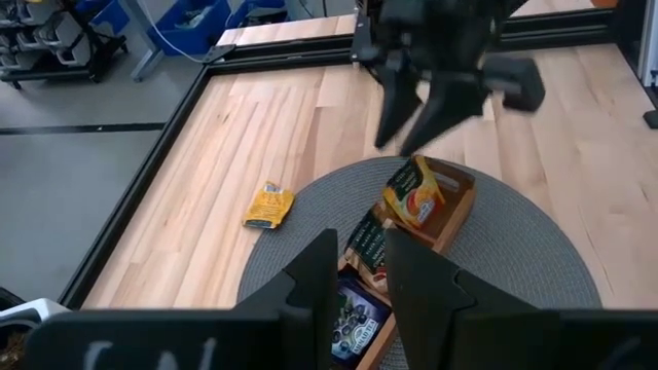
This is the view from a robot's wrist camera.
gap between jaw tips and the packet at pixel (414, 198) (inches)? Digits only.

10.2

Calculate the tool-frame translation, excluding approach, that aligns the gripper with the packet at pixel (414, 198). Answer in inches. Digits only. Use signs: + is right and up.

3.1, -3.0

